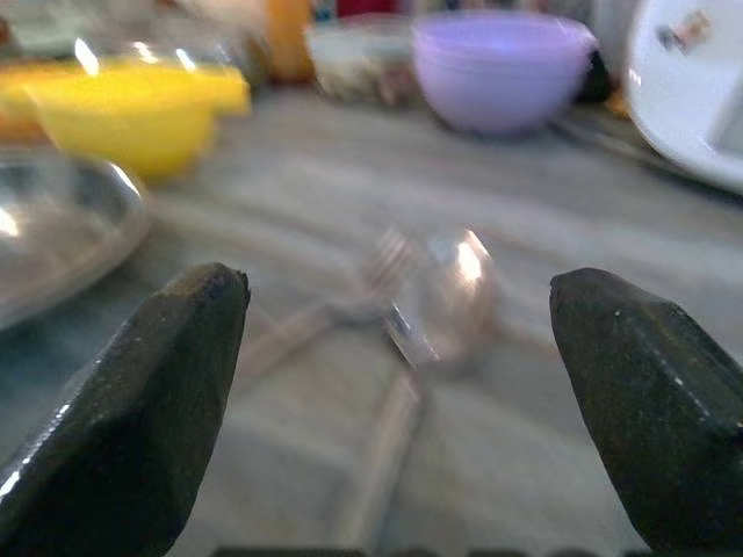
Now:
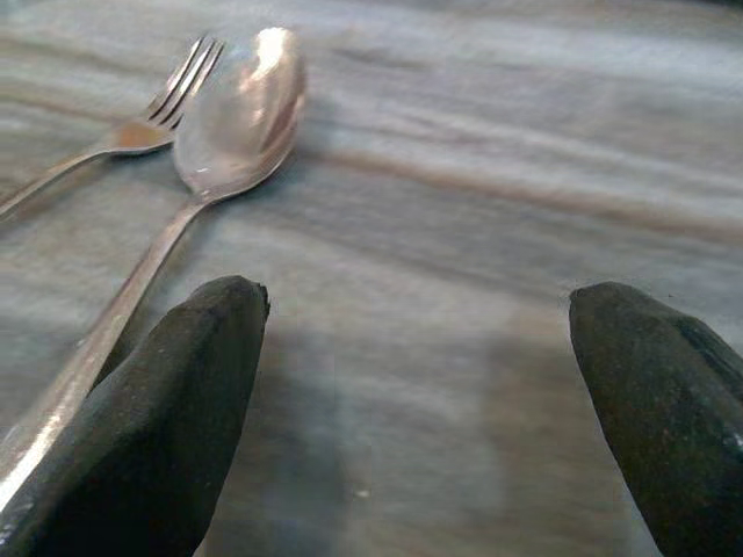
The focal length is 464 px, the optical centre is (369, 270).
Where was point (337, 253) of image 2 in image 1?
[543, 433]
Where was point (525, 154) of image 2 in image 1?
hidden
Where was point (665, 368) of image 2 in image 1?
on the gripper
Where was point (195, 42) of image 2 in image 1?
[388, 225]
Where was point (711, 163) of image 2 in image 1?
out of view
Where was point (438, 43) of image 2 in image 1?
[589, 247]
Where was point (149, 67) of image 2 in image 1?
[356, 243]
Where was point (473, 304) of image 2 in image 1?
hidden
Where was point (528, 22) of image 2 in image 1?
[665, 236]
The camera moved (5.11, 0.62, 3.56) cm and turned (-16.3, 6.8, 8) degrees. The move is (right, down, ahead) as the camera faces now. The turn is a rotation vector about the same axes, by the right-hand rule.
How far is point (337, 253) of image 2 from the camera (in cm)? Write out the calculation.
In image 1: (543, 433)
Lens distortion: small
Without the rotation = (543, 433) rotated by (16.3, -6.8, -8) degrees = (486, 272)
Parallax in x = 486 − 337 = 149 px
Pixels from centre = 486 − 369 = 117 px
Depth = (focal length × move right − pixels from centre × move ahead) / parallax = (464 × 5.11 − 117 × 3.56) / 149 = (2371.04 − 416.52) / 149 = 1954.52 / 149 = 13.1 cm
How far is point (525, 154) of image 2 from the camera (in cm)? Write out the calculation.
In image 1: hidden, so can't triangulate
Depth ≈ 15.9 cm
